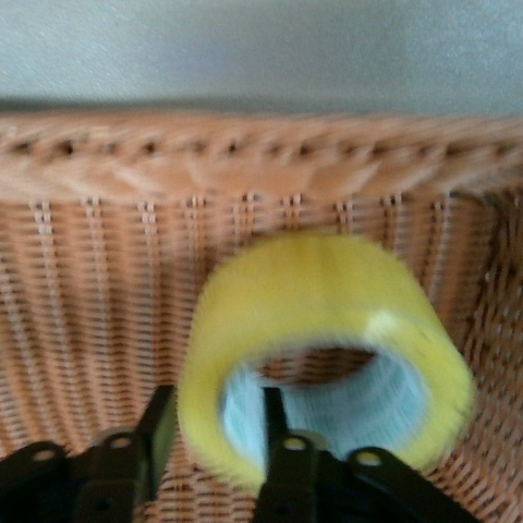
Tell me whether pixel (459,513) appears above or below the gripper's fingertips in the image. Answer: below
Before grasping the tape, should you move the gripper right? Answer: yes
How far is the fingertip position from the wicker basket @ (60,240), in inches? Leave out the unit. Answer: 4
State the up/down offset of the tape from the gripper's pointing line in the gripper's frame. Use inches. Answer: up by 2
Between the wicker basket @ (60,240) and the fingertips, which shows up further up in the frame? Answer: the wicker basket @ (60,240)
